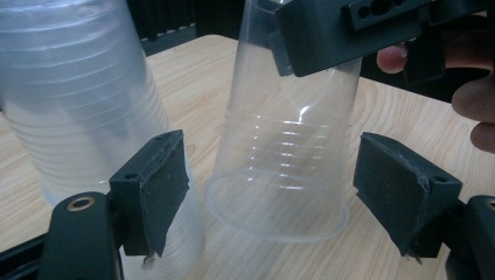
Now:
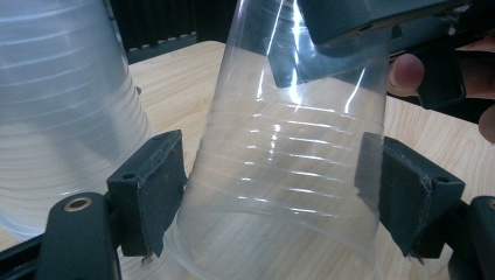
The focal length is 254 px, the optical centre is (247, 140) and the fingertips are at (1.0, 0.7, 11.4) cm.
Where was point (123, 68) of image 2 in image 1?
[144, 64]
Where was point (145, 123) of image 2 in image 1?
[164, 114]
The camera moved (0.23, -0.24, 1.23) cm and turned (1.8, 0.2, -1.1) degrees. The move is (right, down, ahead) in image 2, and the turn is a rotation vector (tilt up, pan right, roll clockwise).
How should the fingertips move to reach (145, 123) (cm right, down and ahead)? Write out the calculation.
Match in image 1: (164, 114)
Lens distortion: small
With the camera's turn undone = (164, 114) rotated by (-1.8, -0.2, 1.1) degrees = (164, 120)
Shift in x = 164 - 145 = 19 px
Pixels from centre = 164 - 247 = -83 px
Depth = (focal length · move right - pixels from centre · move ahead) / shift = (254 · 0.23 - (-83) · 1.23) / 19 = (58.42 - (-102.09)) / 19 = 160.51 / 19 = 8.4 cm
Right of the camera = (x - centre x) · depth / focal length = (145 - 247) · 8.4 / 254 = -3.4 cm
Down from the camera = (y - centre y) · depth / focal length = (123 - 140) · 8.4 / 254 = -0.6 cm
Offset = (right, down, depth) - fingertips = (-3.4, -0.6, 8.4) - (1.0, 0.7, 11.4) = (-4.4, -1.3, -3.0) cm
Between the fingers? no
